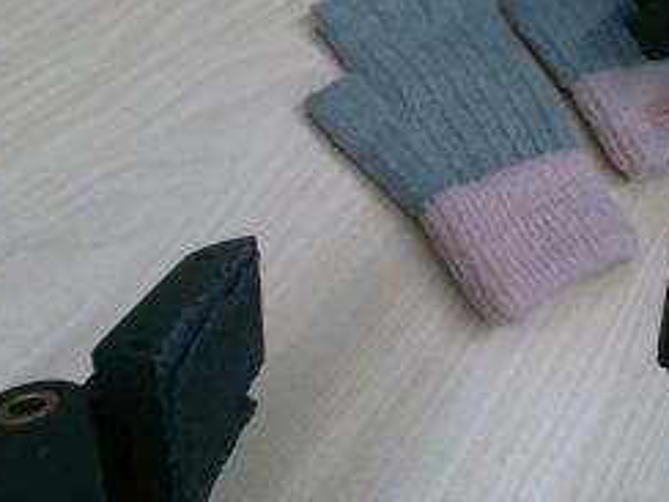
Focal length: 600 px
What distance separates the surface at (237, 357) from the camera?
approximately 9.1 centimeters
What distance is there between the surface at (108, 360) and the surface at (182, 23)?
approximately 20.3 centimeters
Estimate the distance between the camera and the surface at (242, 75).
approximately 23.7 centimeters
